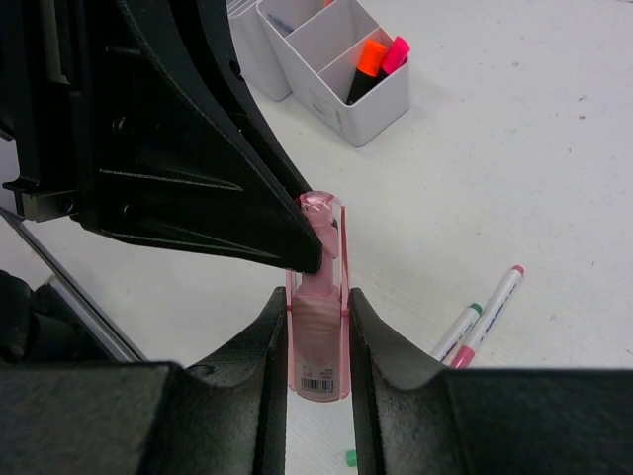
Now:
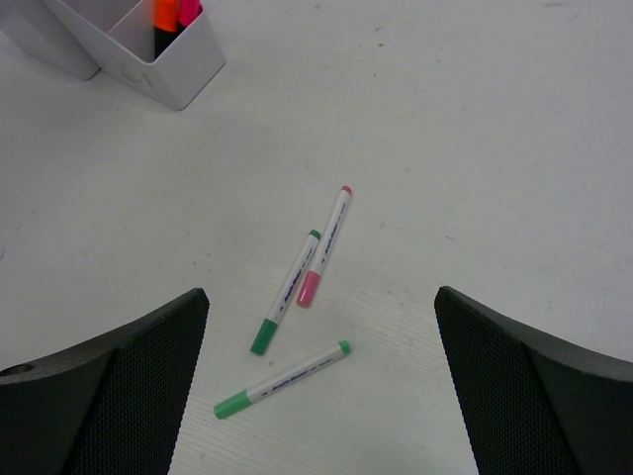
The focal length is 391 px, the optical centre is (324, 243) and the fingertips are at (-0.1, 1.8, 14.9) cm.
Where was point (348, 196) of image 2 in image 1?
[520, 277]
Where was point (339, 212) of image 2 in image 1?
[508, 293]
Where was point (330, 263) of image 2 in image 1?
[488, 342]
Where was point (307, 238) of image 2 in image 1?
[467, 311]
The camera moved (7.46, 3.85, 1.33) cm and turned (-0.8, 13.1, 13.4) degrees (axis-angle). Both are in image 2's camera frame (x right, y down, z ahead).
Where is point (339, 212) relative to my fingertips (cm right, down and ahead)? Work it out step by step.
In image 1: (508, 293)
Lens distortion: small
Corrected for the turn = (508, 293) rotated by (0.8, -13.1, -13.4) degrees = (414, 253)
Shift in x = 414 - 339 = 75 px
Pixels from centre = 414 - 324 = 90 px
Depth = (focal length · move right - pixels from centre · move ahead) / shift = (391 · 7.46 - 90 · 1.33) / 75 = (2916.86 - 119.7) / 75 = 2797.16 / 75 = 37.3 cm
Right of the camera = (x - centre x) · depth / focal length = (339 - 324) · 37.3 / 391 = 1.4 cm
Down from the camera = (y - centre y) · depth / focal length = (212 - 243) · 37.3 / 391 = -3.0 cm
From the fingertips = (right, down, depth) - fingertips = (1.4, -3.0, 37.3) - (-0.1, 1.8, 14.9) = (1.5, -4.8, 22.4) cm
If I closed now, would that point be between the fingertips? no
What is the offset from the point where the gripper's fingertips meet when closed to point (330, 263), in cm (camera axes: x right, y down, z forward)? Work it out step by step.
In image 1: (488, 342)
Lens distortion: small
Corrected for the turn = (488, 342) rotated by (0.8, -13.1, -13.4) degrees = (407, 302)
Shift in x = 407 - 330 = 77 px
Pixels from centre = 407 - 324 = 83 px
Depth = (focal length · move right - pixels from centre · move ahead) / shift = (391 · 7.46 - 83 · 1.33) / 77 = (2916.86 - 110.39) / 77 = 2806.47 / 77 = 36.4 cm
Right of the camera = (x - centre x) · depth / focal length = (330 - 324) · 36.4 / 391 = 0.6 cm
Down from the camera = (y - centre y) · depth / focal length = (263 - 243) · 36.4 / 391 = 1.9 cm
From the fingertips = (right, down, depth) - fingertips = (0.6, 1.9, 36.4) - (-0.1, 1.8, 14.9) = (0.7, 0.1, 21.5) cm
If I closed now, would that point be between the fingertips? no
